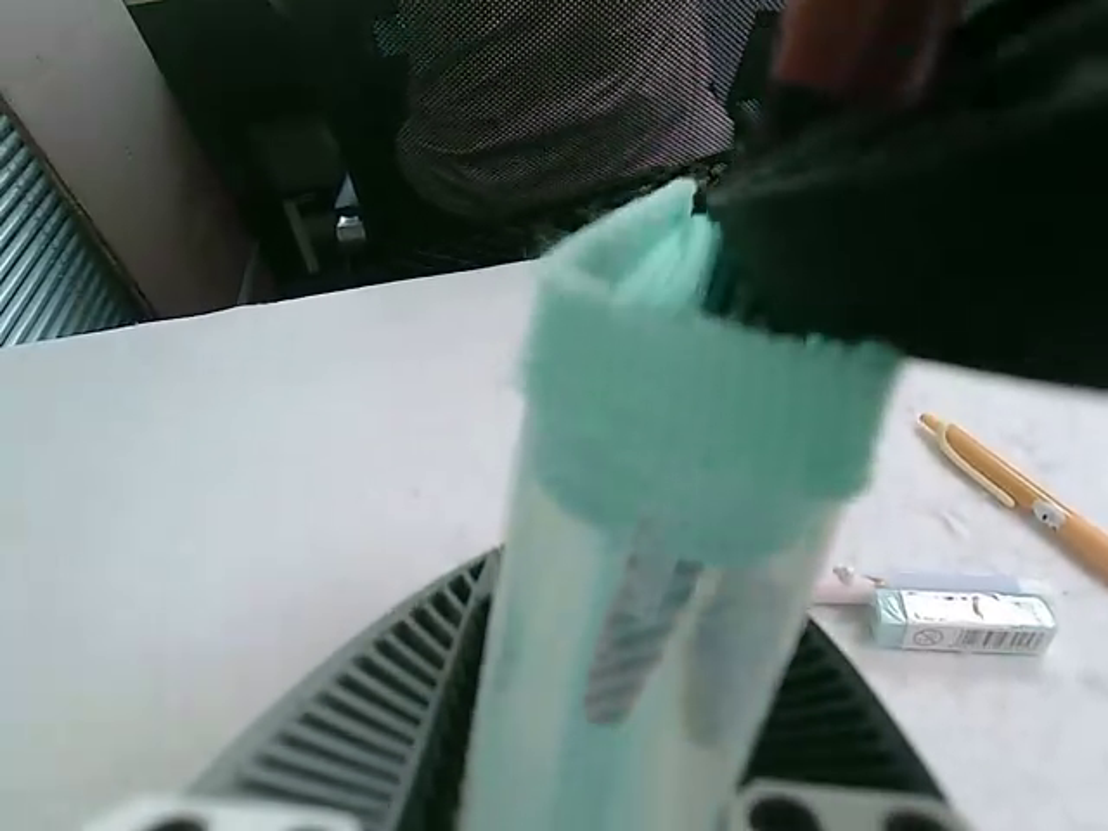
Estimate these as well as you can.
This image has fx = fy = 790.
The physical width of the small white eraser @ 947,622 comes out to twenty-one millimetres.
